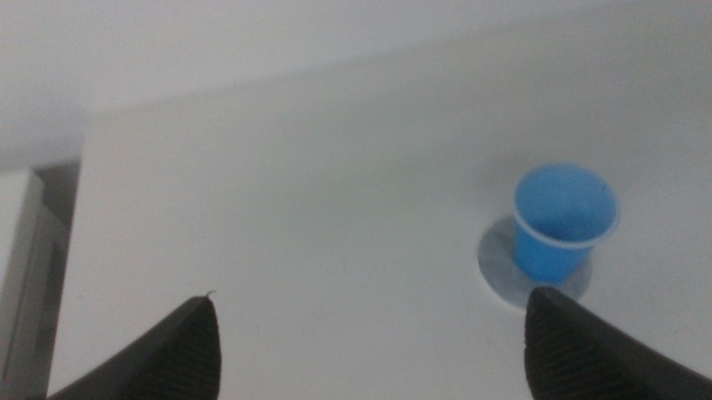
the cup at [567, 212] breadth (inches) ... 3.4
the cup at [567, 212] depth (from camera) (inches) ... 15.1
